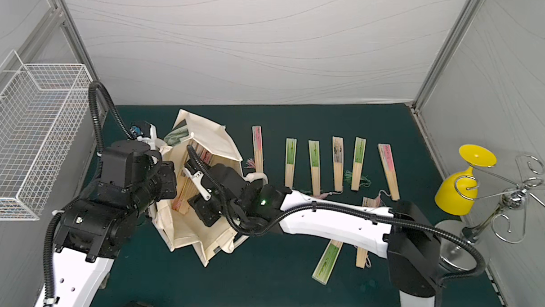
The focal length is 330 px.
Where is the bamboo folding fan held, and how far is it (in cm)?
(290, 144), 112.4 cm
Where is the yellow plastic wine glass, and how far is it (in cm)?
(456, 193), 68.7 cm
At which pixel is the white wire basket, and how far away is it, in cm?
(46, 107), 79.2 cm
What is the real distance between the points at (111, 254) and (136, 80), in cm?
84.4
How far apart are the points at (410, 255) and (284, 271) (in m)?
0.46
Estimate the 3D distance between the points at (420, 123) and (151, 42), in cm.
101.9
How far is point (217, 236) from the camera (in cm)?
76.1
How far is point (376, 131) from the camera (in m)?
1.18
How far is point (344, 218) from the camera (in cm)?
51.7
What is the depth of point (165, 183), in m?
0.61
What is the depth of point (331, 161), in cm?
107.3
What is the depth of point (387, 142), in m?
1.14
